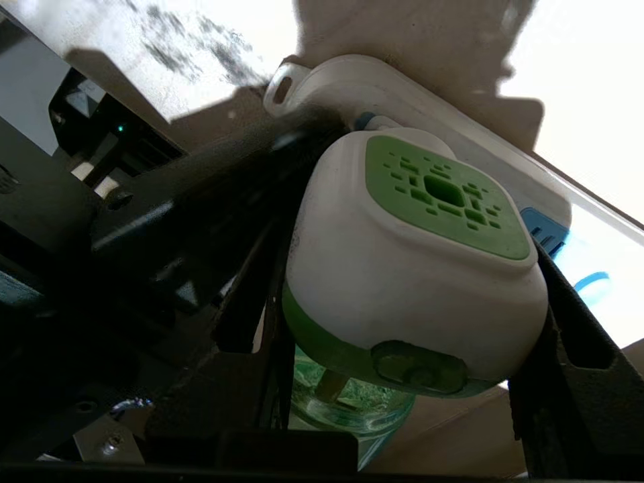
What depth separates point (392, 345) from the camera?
79 mm

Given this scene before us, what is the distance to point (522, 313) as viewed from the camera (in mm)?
77

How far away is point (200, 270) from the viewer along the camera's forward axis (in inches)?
5.07

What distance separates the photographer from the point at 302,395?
0.110 meters

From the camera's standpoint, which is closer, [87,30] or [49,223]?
[49,223]

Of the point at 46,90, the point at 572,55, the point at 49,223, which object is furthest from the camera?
the point at 46,90

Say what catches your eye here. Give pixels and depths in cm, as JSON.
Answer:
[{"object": "power strip", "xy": [602, 261], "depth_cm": 17.6}]

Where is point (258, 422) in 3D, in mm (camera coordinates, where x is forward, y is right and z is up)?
(70, -10, -29)

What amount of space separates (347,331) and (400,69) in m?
0.116

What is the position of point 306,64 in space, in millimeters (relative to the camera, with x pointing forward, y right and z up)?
(163, -6, 66)

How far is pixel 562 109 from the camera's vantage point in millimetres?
158

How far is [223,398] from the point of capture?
7.1 centimetres

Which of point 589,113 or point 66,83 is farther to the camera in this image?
point 66,83

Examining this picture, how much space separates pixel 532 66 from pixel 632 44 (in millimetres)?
35

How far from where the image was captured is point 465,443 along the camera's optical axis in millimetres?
1520

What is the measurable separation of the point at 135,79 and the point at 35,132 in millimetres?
694

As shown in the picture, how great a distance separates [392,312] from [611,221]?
142 millimetres

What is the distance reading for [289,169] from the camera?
4.76 inches
